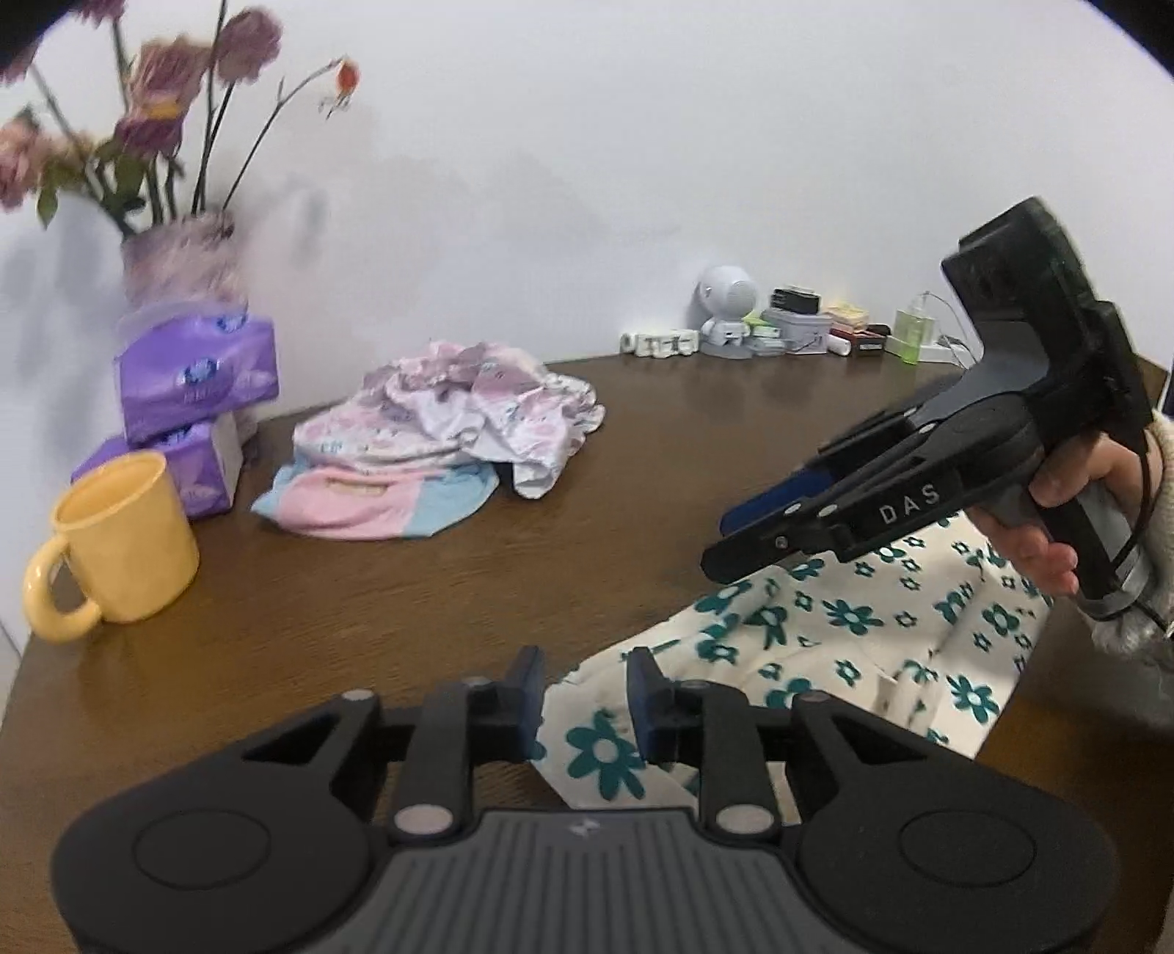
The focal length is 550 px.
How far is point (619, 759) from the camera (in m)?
0.17
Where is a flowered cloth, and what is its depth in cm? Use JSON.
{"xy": [923, 630], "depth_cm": 24.8}
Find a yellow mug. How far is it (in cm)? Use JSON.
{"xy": [124, 538], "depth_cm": 23.9}
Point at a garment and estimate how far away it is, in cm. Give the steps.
Position in the image: (454, 405)
Edges: (442, 466), (461, 346)
Apparent size = √((461 - 442)² + (466 - 346)²) = 121 px
Actual size ≈ 8.9 cm
Depth = focal length × actual size / apparent size = 550 × 8.9 / 121 = 40.5 cm
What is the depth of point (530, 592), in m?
0.30
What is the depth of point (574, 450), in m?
0.45
